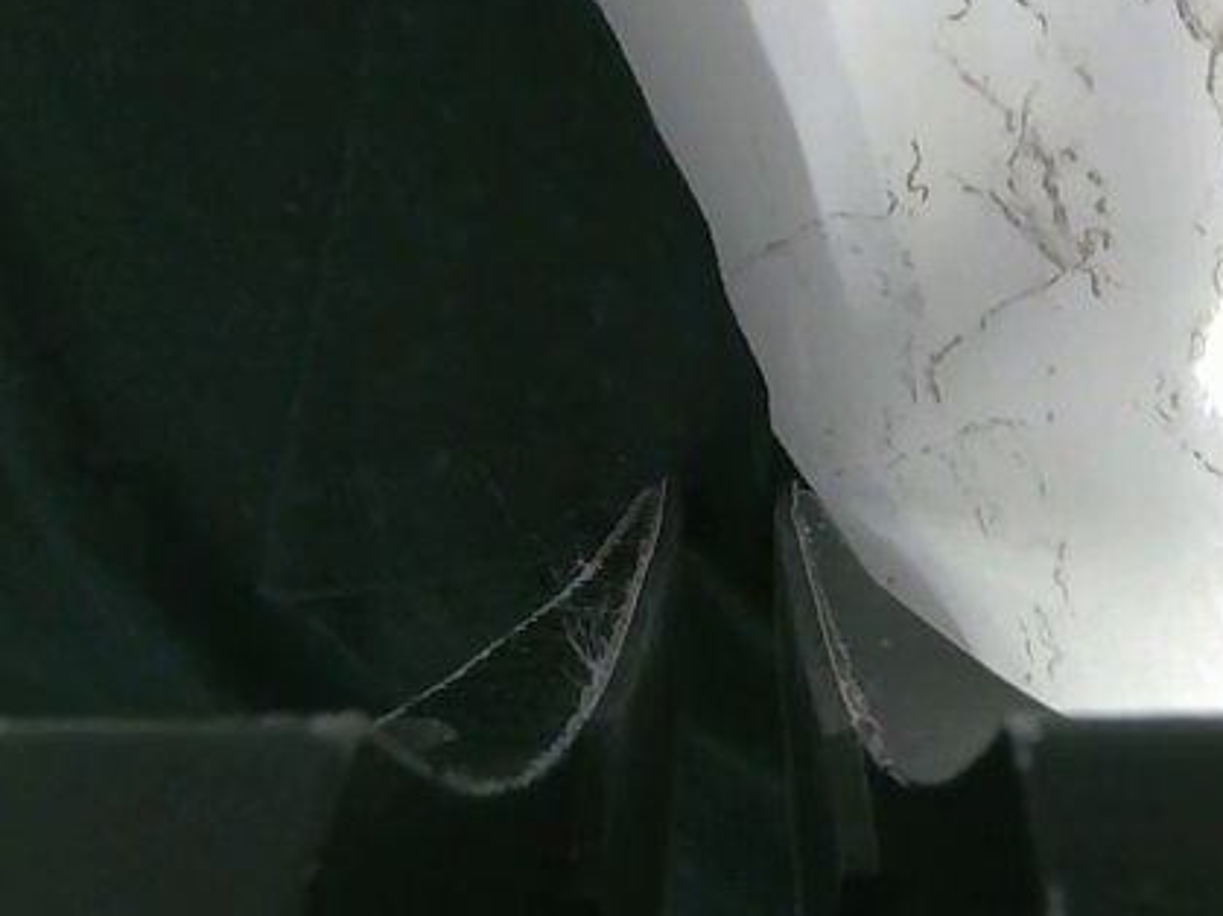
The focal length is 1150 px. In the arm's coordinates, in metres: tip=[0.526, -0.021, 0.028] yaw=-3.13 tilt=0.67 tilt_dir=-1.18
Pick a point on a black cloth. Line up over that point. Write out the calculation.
Black cloth: pixel (269, 310)
Going straight down, the gripper lands at: (741, 500)
Error right in the picture ≈ -0.073 m
Error up in the picture ≈ 0.023 m
Picture right, in the arm's axes = (cos(yaw), sin(yaw)) = (cos(-3.13), sin(-3.13)) = (-1.000, -0.012)
Picture up, in the arm's axes = (-sin(yaw), cos(yaw)) = (0.012, -1.000)
Move = error right × picture right + error up × picture up = -0.073 × (-1.000, -0.012) + 0.023 × (0.012, -1.000) = (0.073, -0.022) m
Target = tip + move = (0.526, -0.021) + (0.073, -0.022) = (0.599, -0.043) m
Length of the move = √(0.073² + (-0.022)²) = 0.076 m
Lined up before moving (within 0.02 m)? 0.076 ≥ 0.02, so no
